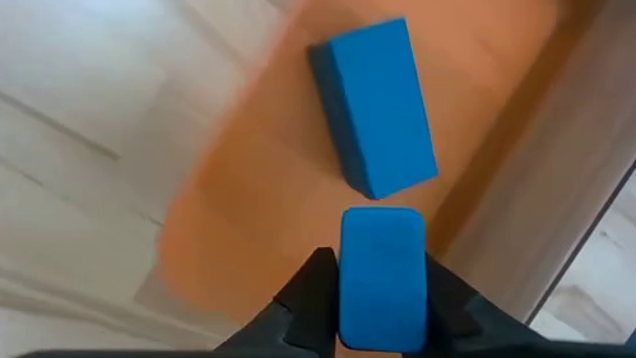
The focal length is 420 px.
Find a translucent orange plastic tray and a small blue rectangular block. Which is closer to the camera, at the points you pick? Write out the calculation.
Translucent orange plastic tray: pixel (284, 194), depth ≈ 17.5 cm
Small blue rectangular block: pixel (384, 278), depth ≈ 7.4 cm
Depths: 7.4 < 17.5
Closer: small blue rectangular block
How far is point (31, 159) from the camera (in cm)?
14.3
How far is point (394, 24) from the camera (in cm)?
14.2
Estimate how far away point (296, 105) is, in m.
0.167
